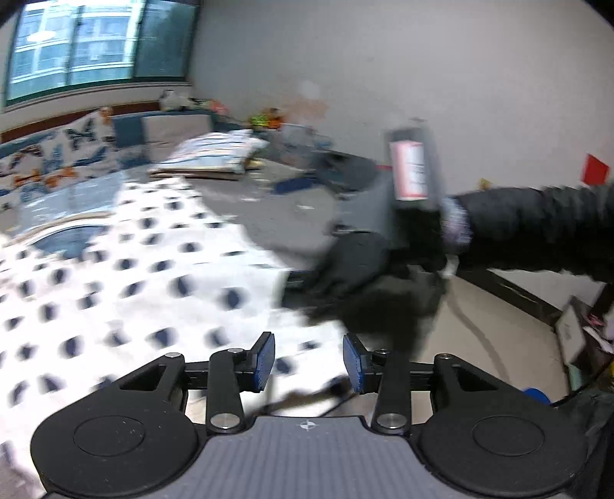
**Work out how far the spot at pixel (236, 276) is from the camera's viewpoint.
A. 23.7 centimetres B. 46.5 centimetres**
A

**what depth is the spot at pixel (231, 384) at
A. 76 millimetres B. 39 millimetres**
A

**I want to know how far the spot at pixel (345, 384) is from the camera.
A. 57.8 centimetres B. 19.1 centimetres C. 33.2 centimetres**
B

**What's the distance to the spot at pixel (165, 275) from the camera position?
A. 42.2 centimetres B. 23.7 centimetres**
B

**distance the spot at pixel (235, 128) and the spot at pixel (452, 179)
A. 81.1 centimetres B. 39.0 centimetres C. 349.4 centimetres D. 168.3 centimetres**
D

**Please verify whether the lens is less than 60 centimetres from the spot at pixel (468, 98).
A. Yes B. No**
B

